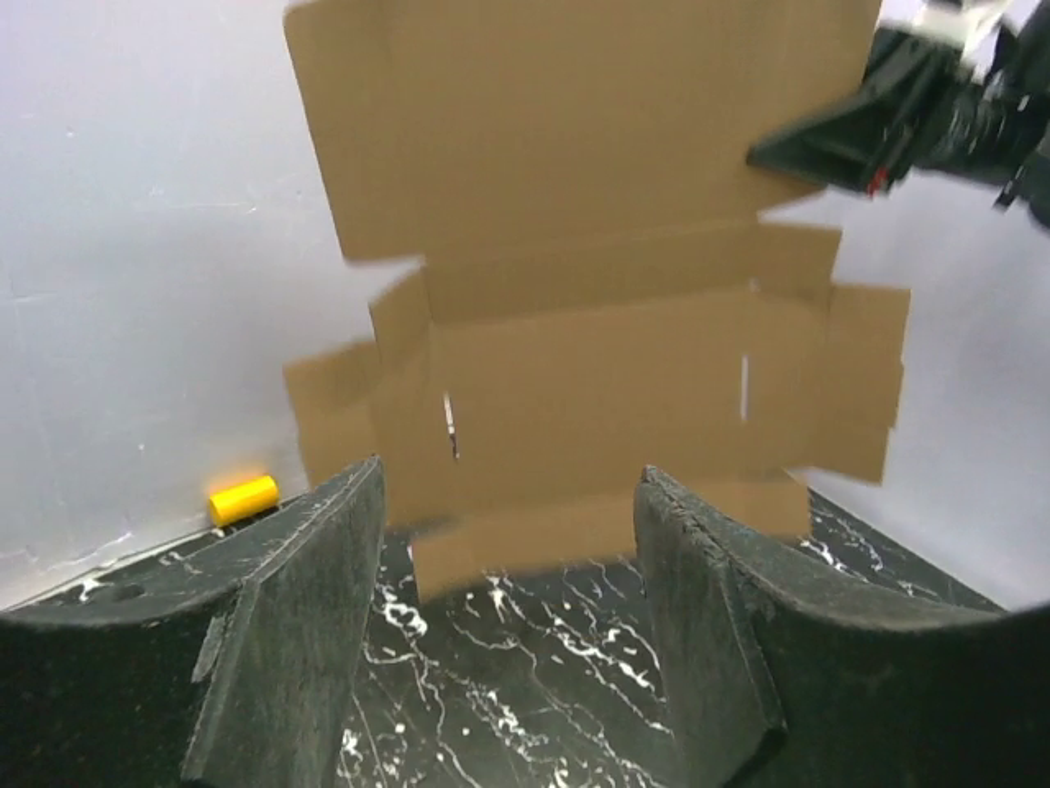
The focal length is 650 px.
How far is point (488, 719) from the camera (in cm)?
48.8
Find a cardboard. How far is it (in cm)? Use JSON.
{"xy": [607, 316], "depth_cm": 47.7}
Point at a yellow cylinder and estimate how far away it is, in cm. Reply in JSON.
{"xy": [235, 504], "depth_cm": 59.2}
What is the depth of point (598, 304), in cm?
47.4
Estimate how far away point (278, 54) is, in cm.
46.6
